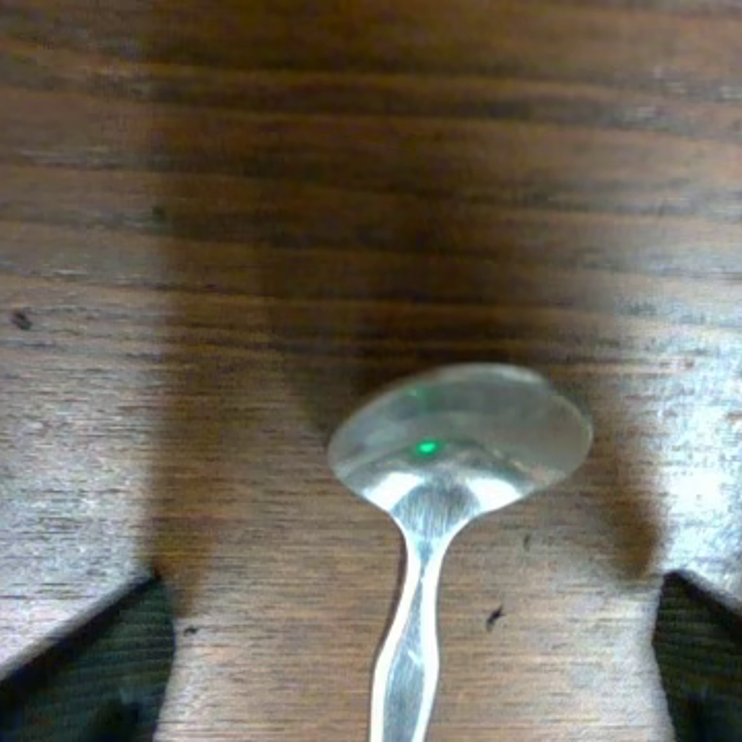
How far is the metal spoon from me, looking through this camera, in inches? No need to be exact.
3 inches.
